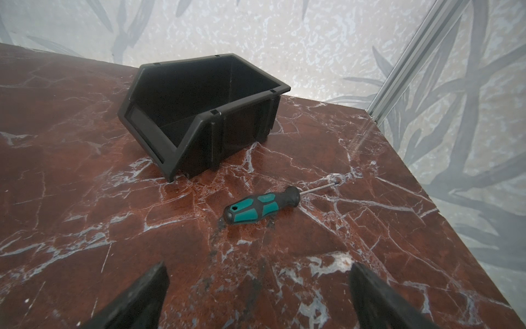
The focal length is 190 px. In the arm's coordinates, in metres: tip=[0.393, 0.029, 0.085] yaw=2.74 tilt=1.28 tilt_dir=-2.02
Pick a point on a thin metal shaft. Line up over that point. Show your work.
Thin metal shaft: at (331, 184)
Going straight down, the gripper lands at: (238, 307)
Error right in the image ~ 0.119 m
Error up in the image ~ 0.133 m
Image right, in the arm's axes = (cos(yaw), sin(yaw)) = (cos(2.74), sin(2.74)) = (-0.920, 0.391)
Image up, in the arm's axes = (-sin(yaw), cos(yaw)) = (-0.391, -0.920)
Move = error right * image right + error up * image up = 0.119 * (-0.920, 0.391) + 0.133 * (-0.391, -0.920) = (-0.161, -0.076) m
Target = tip + move = (0.393, 0.029) + (-0.161, -0.076) = (0.232, -0.047) m
Distance to move = sqrt((-0.161)**2 + (-0.076)**2) = 0.178 m
Lined up already (within 0.02 m)? 0.178 >= 0.02, so no
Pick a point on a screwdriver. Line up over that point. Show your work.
Screwdriver: at (251, 209)
Going straight down, the gripper lands at: (238, 307)
Error right in the image ~ 0.005 m
Error up in the image ~ 0.068 m
Image right, in the arm's axes = (cos(yaw), sin(yaw)) = (cos(2.74), sin(2.74)) = (-0.920, 0.391)
Image up, in the arm's axes = (-sin(yaw), cos(yaw)) = (-0.391, -0.920)
Move = error right * image right + error up * image up = 0.005 * (-0.920, 0.391) + 0.068 * (-0.391, -0.920) = (-0.031, -0.061) m
Target = tip + move = (0.393, 0.029) + (-0.031, -0.061) = (0.362, -0.032) m
Distance to move = sqrt((-0.031)**2 + (-0.061)**2) = 0.068 m
Lined up already (within 0.02 m)? 0.068 >= 0.02, so no
